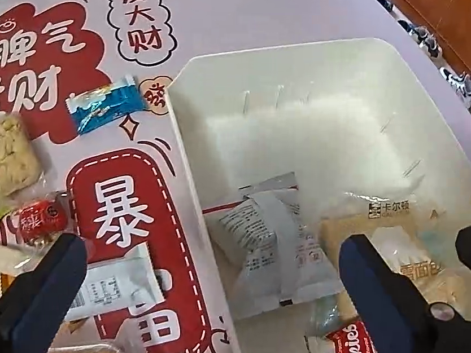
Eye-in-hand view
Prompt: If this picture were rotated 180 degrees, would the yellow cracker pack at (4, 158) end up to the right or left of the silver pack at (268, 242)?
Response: right

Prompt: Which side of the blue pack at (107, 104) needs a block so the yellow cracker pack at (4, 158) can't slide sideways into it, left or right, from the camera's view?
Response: left

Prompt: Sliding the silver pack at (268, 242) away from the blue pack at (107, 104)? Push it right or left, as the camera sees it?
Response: right

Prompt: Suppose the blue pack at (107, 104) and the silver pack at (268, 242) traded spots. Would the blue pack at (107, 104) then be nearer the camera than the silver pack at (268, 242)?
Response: yes

